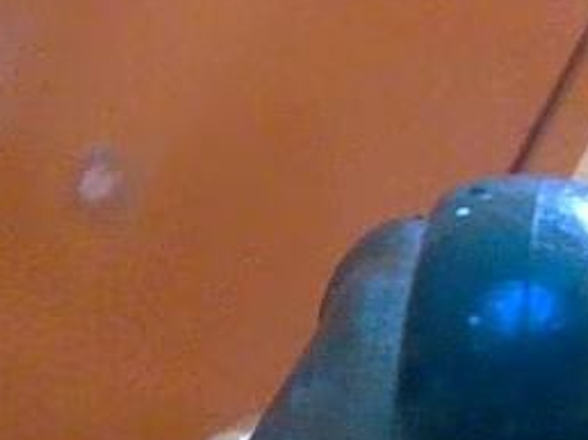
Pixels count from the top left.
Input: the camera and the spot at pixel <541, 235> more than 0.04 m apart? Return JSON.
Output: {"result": true}
